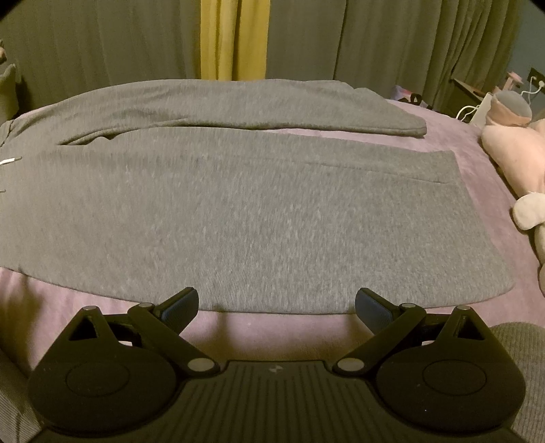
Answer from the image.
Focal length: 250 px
The surface at column 78, row 194 and the surface at column 317, row 86: which one is nearer to the camera? Reply in plain English. -> The surface at column 78, row 194.
How far does the surface at column 300, row 253 lie from the point of view of this shot? I need it in centimetres. No need to be exact. Reply in plain English. -> 23 cm, roughly.
Is the surface at column 293, row 338 further back in the scene than the surface at column 331, row 110? True or false? -> false
Distance between the surface at column 317, row 86 and the surface at column 78, row 194 please
I need it in centimetres. No need to be exact. Reply in plain English. -> I get 50 cm.
Estimate the true distance between the surface at column 331, row 110 and the surface at column 493, row 203. I need it in centimetres. No need to be exact. Reply in plain English. -> roughly 36 cm
So how far is the surface at column 300, row 253 from the surface at column 293, row 338? I need it in centimetres. No need to be exact. Reply in plain English. -> I get 8 cm.
Estimate depth: the surface at column 493, row 203. I need it in centimetres. No need to be exact. Reply in plain English. -> It's roughly 35 cm from the lens.
How far back from the lens is the surface at column 413, row 168? I need it in centimetres. No need to be exact. Reply in plain English. -> It's about 34 cm away.
